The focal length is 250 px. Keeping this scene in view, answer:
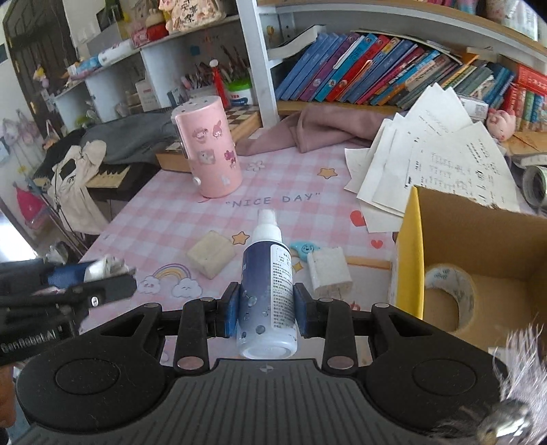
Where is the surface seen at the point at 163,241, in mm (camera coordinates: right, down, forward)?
(-165, 22, 390)

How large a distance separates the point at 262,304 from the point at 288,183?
346 mm

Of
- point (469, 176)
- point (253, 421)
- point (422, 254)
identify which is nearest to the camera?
point (253, 421)

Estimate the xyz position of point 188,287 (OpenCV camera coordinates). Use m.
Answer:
(-0.101, 0.078, 0.322)

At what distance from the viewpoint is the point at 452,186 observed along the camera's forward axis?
360mm

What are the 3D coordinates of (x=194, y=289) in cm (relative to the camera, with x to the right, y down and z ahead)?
(-9.2, 8.0, 31.7)

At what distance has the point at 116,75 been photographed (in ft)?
2.872

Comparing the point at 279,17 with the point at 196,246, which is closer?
the point at 196,246

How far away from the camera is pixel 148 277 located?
0.343m

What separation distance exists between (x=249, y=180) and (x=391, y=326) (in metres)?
0.420

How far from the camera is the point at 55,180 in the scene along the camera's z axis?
24.68 inches

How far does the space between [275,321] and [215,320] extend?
2.9 cm

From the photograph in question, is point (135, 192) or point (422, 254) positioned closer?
point (422, 254)

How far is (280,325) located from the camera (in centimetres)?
10.9

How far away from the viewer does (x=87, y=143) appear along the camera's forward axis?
68.8 centimetres

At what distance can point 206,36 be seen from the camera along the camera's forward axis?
0.735 m

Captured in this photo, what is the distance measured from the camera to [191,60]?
0.811 m

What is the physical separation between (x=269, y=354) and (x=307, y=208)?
0.993ft

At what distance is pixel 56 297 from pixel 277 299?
12.5 cm

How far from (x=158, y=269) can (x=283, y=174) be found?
27.4 centimetres

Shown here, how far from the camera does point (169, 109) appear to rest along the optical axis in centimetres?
66.3

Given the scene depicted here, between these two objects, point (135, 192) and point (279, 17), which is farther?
point (279, 17)

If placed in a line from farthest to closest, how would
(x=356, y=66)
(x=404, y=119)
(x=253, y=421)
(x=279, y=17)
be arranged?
(x=279, y=17)
(x=356, y=66)
(x=404, y=119)
(x=253, y=421)
